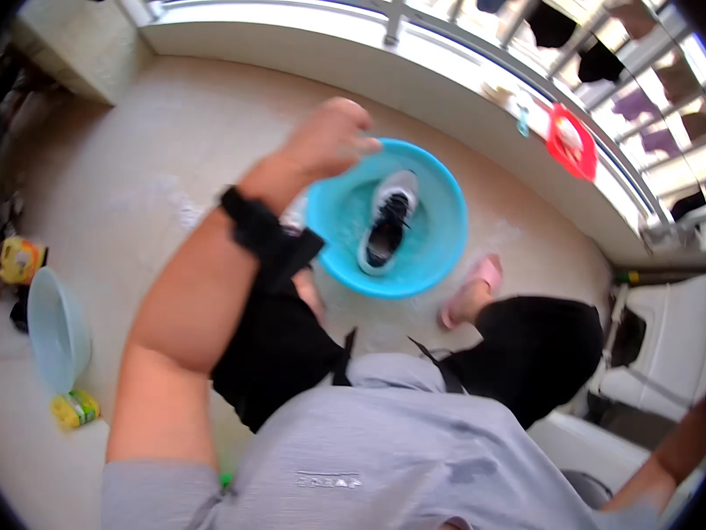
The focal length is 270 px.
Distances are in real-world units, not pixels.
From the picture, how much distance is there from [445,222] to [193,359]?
0.618 meters

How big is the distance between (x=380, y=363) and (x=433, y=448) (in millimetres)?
179

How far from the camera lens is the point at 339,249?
0.664m

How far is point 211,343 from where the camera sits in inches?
8.03

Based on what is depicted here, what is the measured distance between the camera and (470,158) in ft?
2.551

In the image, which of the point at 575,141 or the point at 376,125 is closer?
the point at 575,141

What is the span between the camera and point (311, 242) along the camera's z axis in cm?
23.8

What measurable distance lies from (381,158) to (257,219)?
0.523 metres

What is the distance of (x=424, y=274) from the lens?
0.622 metres

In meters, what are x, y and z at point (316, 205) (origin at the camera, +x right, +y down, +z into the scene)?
(-0.082, -0.135, 0.607)

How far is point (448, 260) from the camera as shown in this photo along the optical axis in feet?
2.001

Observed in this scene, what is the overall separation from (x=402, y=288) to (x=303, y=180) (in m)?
0.446

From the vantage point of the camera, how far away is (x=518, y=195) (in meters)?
0.778

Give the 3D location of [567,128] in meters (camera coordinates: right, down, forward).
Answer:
(0.582, -0.366, 0.492)

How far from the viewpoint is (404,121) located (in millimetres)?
786

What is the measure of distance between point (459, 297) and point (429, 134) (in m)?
0.519

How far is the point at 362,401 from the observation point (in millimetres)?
218

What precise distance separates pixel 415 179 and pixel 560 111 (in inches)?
18.78

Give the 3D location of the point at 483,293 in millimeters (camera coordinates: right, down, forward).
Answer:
(313, 69, 597)
